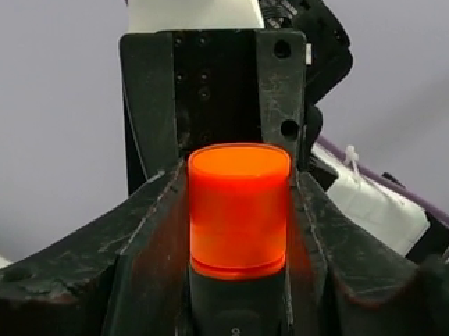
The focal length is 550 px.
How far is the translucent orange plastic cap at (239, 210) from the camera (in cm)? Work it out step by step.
Actual size ~ 3.7 cm
Opposite edges: (239, 143), (239, 278)
Size in the image = 278 - 143 = 135 px
Distance from the camera = focal length * actual size / size in the image = 550 * 3.7 / 135 = 15.1 cm
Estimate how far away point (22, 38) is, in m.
0.748
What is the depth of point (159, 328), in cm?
11.7
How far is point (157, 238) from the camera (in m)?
0.114
